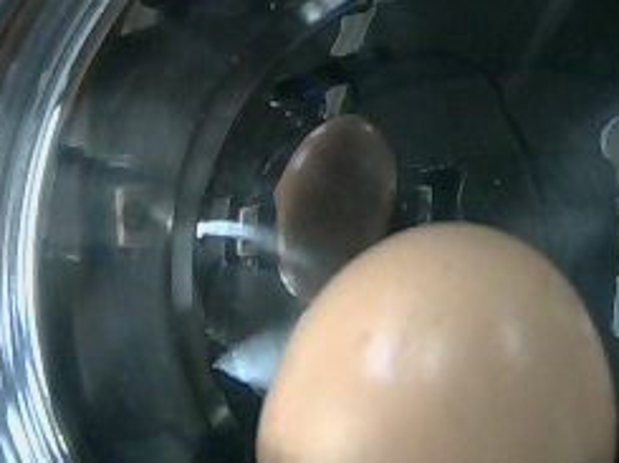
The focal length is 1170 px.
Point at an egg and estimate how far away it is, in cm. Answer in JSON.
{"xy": [440, 413], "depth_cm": 13.8}
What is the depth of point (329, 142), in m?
0.245
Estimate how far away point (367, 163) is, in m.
0.248
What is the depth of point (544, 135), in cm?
25.2
